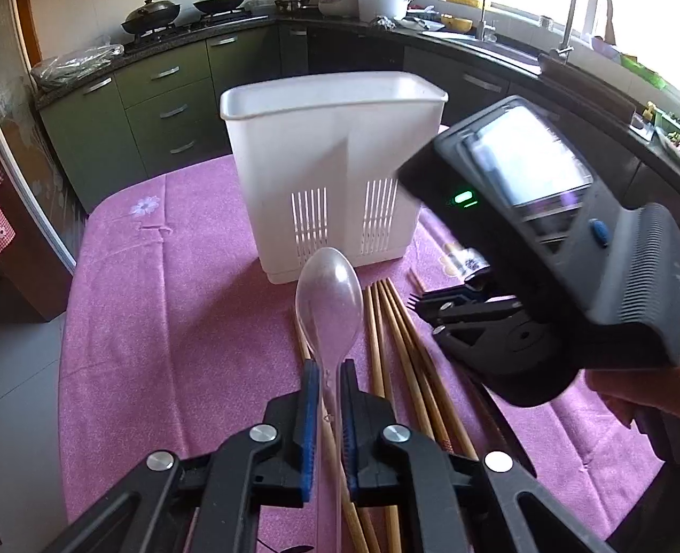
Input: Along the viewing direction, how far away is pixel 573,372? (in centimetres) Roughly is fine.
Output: Depth: 10 centimetres.
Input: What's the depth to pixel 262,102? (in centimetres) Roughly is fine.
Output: Pixel 262,102 sits about 20 centimetres away.
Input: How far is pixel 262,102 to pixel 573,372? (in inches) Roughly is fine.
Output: That's roughly 9 inches.
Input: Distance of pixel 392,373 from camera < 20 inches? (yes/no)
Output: Yes
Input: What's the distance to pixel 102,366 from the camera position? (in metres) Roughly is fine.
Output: Estimated at 0.23 metres.
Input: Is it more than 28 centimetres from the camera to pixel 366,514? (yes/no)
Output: No
